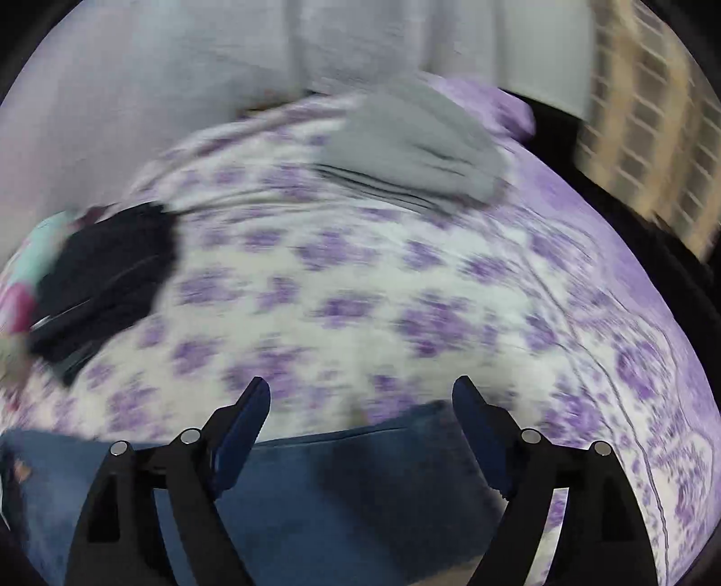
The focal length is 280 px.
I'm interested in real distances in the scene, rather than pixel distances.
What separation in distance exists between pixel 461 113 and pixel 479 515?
1.563ft

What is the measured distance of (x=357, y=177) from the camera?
1.206 feet

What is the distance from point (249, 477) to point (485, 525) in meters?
0.167

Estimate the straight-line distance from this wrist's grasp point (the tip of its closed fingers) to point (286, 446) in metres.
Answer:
0.095

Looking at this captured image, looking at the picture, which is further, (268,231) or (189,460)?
(268,231)

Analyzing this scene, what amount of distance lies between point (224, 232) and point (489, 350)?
34.6 centimetres

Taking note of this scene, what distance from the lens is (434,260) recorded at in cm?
28.9

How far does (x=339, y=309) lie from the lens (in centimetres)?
25.2

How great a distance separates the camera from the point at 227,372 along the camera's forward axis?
21.4cm

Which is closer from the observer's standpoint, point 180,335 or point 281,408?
point 281,408

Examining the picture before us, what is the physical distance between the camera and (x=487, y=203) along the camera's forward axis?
35.6cm

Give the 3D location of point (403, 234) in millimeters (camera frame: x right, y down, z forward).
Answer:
(48, -84, 316)

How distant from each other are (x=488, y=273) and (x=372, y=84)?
41.5 centimetres

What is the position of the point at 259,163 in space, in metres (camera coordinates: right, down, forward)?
(-0.159, -0.221, 0.368)

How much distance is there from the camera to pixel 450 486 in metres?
0.153

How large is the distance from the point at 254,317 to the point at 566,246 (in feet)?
1.287

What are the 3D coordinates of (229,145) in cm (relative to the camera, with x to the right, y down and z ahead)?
(-21.8, -26.4, 36.2)

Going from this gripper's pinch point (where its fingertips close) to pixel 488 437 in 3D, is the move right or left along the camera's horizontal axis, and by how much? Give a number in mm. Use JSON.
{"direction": "right", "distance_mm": 41}

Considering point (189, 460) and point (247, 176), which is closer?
point (189, 460)

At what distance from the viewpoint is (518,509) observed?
0.046m

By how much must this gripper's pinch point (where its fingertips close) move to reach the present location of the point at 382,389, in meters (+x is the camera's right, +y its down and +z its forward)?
(0.014, 0.026, 0.074)

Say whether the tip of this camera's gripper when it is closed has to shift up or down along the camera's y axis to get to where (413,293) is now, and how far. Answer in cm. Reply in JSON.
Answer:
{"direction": "up", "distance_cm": 4.9}

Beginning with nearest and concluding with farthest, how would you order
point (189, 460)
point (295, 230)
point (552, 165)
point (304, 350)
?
point (189, 460) → point (304, 350) → point (295, 230) → point (552, 165)

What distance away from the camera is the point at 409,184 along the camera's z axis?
341 mm

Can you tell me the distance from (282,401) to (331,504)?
0.282ft

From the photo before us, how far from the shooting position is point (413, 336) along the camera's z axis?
0.232 meters

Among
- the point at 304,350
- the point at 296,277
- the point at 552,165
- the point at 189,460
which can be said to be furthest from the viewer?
the point at 552,165
